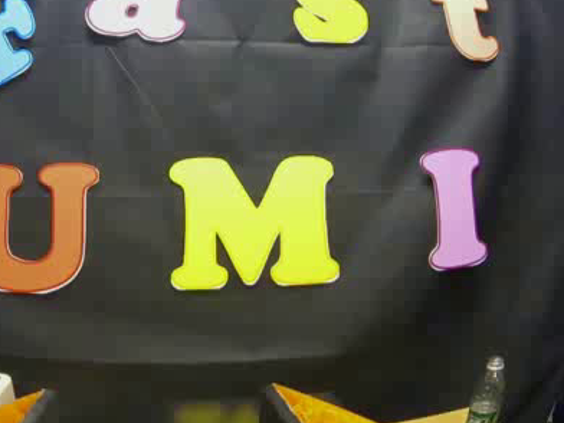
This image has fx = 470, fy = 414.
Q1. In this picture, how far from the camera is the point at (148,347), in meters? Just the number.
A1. 0.793

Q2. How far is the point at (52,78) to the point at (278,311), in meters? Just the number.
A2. 0.699

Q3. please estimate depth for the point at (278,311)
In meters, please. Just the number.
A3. 0.851

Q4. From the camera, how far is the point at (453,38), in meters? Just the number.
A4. 0.999

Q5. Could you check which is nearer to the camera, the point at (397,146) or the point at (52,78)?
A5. point at (52,78)

